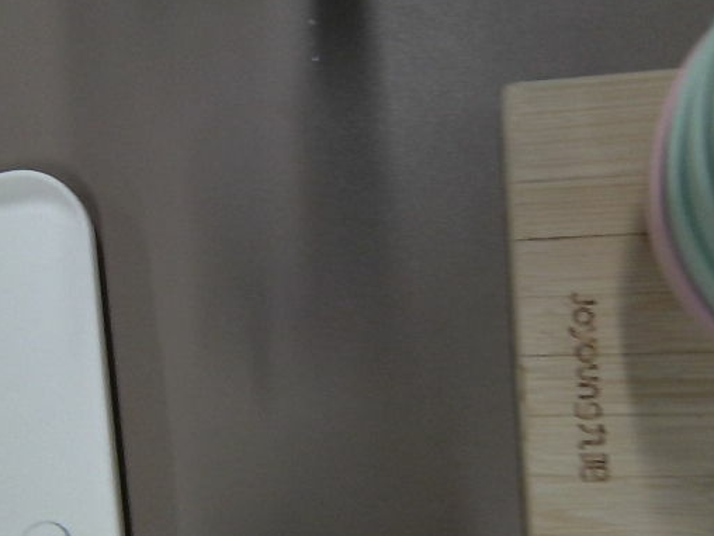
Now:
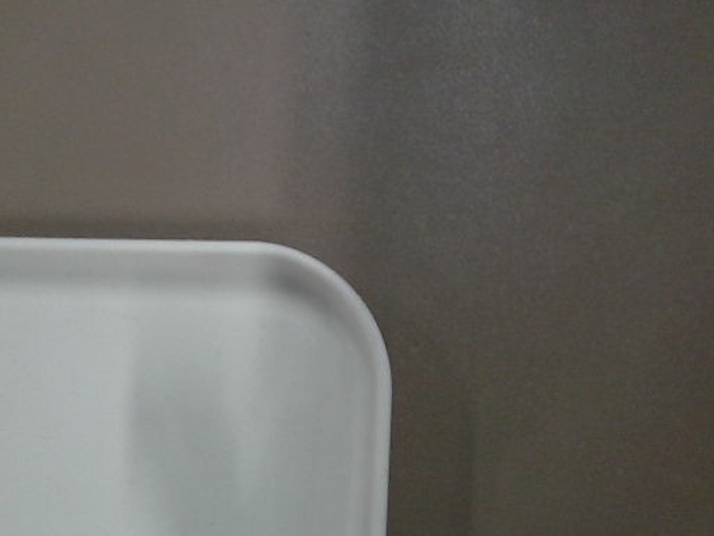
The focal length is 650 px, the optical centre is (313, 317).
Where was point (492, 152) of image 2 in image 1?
[145, 107]
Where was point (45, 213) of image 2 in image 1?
out of view
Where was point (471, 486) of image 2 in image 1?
[158, 286]
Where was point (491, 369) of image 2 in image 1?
[158, 221]
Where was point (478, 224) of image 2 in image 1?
[143, 146]
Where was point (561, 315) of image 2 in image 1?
[189, 185]
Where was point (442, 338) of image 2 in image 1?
[132, 210]
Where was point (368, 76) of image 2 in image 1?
[78, 79]
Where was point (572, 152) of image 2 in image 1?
[184, 99]
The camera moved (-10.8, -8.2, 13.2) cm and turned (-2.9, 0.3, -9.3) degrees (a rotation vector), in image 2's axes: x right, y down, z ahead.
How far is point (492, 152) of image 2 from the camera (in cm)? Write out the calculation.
In image 1: (145, 107)
Lens distortion: small
Without the rotation = (145, 107) rotated by (2.9, -0.3, 9.3) degrees = (178, 44)
Parallax in x = 178 − 492 = -314 px
Pixels from centre = 178 − 313 = -135 px
Depth = (focal length × move right − pixels from centre × move ahead) / parallax = (650 × (-10.8) − (-135) × 13.2) / (-314) = (-7020 − (-1782)) / (-314) = -5238 / (-314) = 16.7 cm
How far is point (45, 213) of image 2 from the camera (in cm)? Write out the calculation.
In image 1: out of view, so can't triangulate
Estimated depth ≈ 18.5 cm
